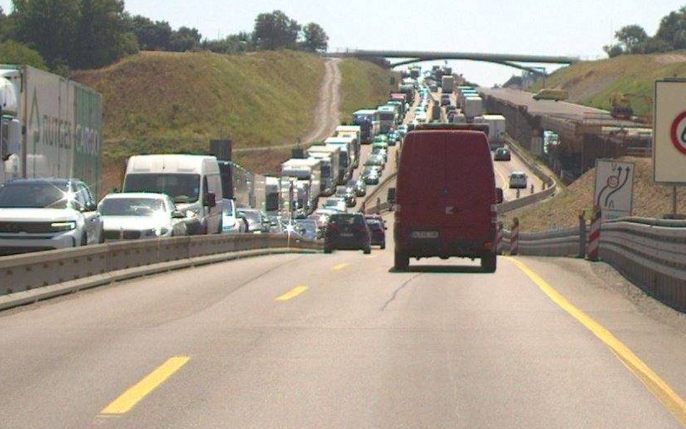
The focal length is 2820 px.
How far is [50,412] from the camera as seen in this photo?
17.9 meters

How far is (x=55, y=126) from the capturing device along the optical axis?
58967 millimetres

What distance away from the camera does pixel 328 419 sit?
17731 mm

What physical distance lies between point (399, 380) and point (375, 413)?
101 inches

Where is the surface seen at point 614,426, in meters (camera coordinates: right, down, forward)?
(1.69, 1.31, 17.47)

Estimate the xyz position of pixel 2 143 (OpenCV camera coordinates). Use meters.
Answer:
(-6.75, -1.40, 56.19)

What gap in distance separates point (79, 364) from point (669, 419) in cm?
570

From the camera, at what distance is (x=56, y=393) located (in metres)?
19.3

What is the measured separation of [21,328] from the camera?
2702cm

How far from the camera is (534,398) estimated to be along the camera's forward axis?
19.3 meters

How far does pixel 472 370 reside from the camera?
21.7m

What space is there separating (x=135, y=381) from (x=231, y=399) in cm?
148

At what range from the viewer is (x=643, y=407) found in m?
19.1

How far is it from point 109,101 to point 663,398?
49322mm

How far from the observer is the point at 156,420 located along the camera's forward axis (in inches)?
685

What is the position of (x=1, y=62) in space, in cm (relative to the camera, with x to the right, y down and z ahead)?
(-706, -313, 5860)
